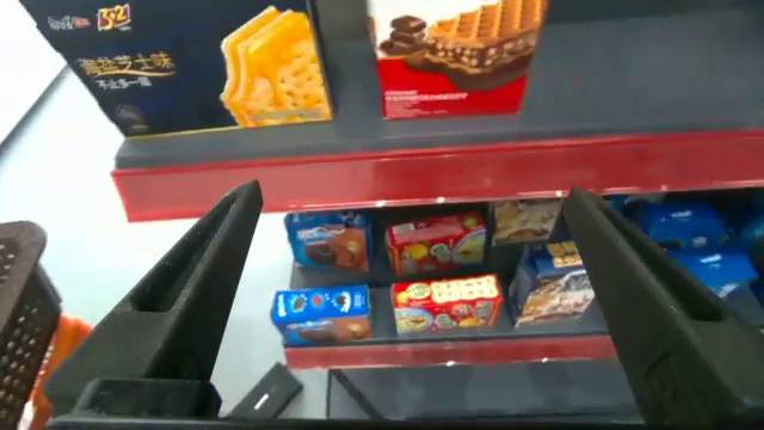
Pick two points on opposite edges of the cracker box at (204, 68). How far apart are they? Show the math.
Actual size ≈ 15.9 cm
Opposite edges: (73, 68), (321, 68)
Apparent size = 321 - 73 = 248 px
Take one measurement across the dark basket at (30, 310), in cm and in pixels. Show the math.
Actual size ≈ 14.1 cm
Opposite edges: (30, 222), (30, 393)
Apparent size = 393 - 222 = 171 px
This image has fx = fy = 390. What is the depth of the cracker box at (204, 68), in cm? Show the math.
Distance = focal length * actual size / apparent size = 390 * 15.9 / 248 = 25.0 cm
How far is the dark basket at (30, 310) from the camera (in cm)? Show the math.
Distance = focal length * actual size / apparent size = 390 * 14.1 / 171 = 32.2 cm
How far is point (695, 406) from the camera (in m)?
0.07
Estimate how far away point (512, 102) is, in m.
0.27
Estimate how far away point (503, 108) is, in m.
0.27
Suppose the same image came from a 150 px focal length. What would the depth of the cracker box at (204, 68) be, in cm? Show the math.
Distance = focal length * actual size / apparent size = 150 * 15.9 / 248 = 9.6 cm
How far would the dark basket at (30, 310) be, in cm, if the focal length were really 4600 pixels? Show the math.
Distance = focal length * actual size / apparent size = 4600 * 14.1 / 171 = 379.3 cm
